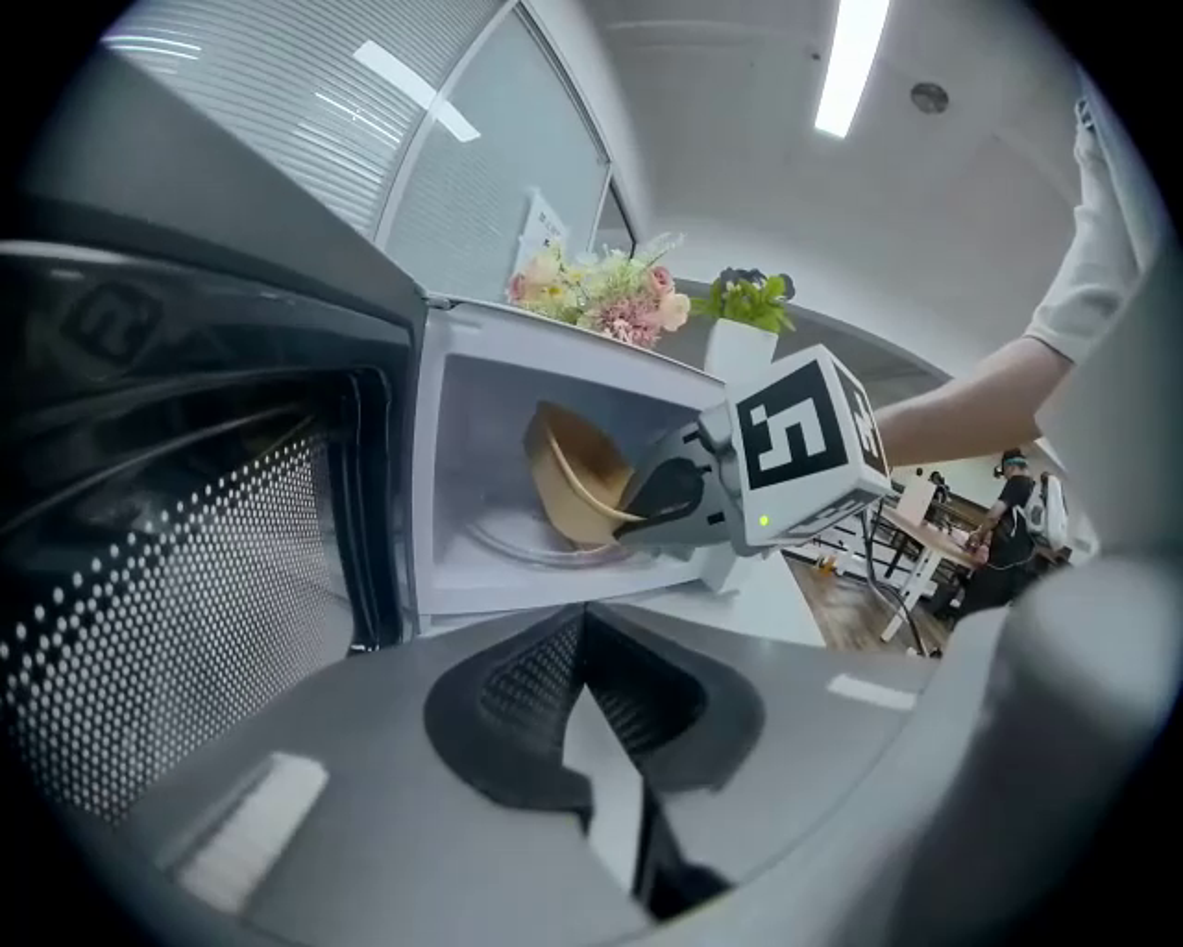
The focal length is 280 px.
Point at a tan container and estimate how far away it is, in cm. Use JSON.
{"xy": [568, 491], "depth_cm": 22.4}
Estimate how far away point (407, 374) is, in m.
0.113
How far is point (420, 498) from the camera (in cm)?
16.7
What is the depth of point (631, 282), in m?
0.234
